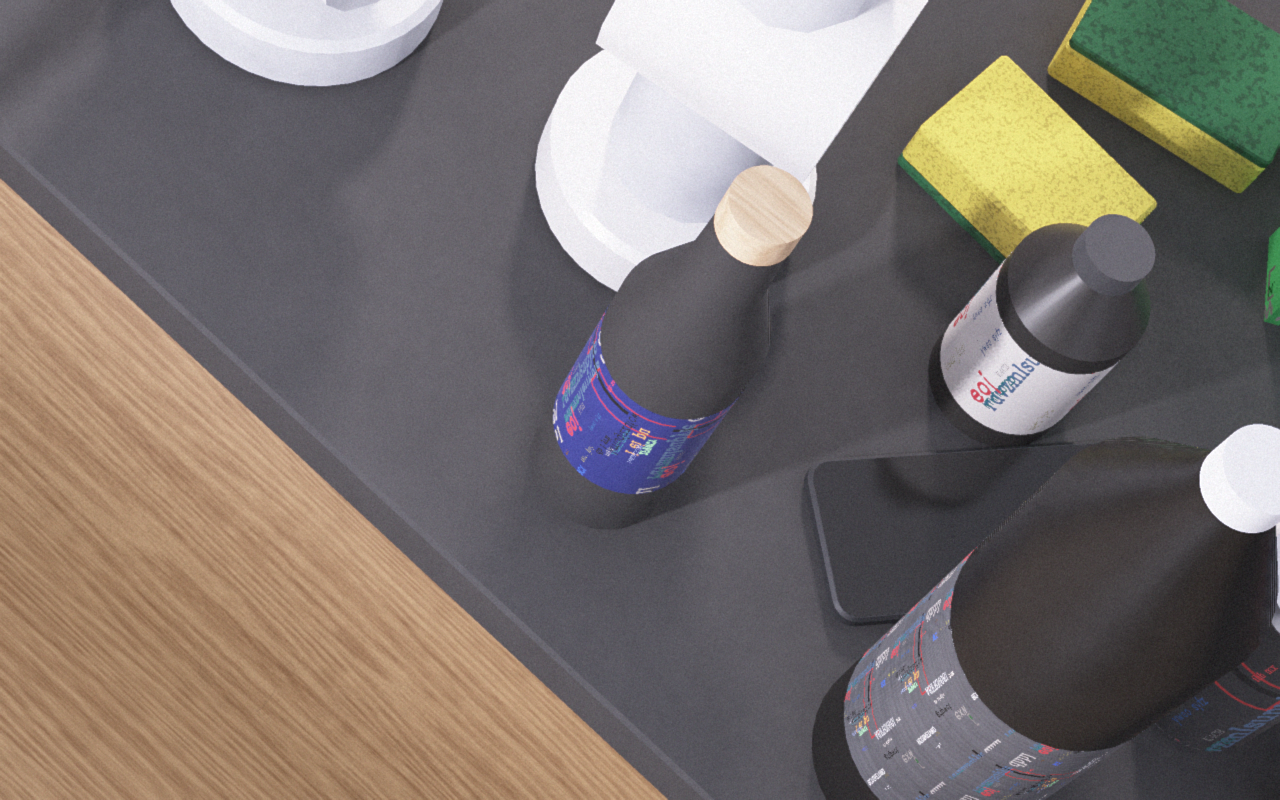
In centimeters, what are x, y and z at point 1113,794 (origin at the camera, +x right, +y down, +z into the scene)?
(19.6, 16.3, 113.3)

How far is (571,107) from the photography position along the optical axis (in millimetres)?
1157

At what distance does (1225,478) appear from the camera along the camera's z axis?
0.838 metres

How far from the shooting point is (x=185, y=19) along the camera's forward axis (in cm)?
115.7

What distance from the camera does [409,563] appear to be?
1.750m

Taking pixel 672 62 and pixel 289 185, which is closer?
pixel 672 62

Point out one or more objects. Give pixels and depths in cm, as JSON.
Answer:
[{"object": "sponge", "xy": [1016, 163], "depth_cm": 120.9}]

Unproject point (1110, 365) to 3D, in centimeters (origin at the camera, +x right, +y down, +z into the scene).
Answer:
(19.3, -1.4, 112.1)

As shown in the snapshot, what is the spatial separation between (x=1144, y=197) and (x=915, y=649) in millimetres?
310

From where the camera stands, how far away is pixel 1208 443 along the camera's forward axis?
121.6 cm

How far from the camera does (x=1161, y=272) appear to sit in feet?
4.089

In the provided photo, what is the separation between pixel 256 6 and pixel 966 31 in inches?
13.37

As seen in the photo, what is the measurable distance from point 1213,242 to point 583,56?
0.304 m

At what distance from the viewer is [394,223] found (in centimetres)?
115.2

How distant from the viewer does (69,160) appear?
3.687 feet

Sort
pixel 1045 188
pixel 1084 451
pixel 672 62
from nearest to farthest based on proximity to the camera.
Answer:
pixel 1084 451
pixel 672 62
pixel 1045 188

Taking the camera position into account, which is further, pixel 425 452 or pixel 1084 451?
pixel 425 452

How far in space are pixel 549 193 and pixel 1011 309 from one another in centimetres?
20.1
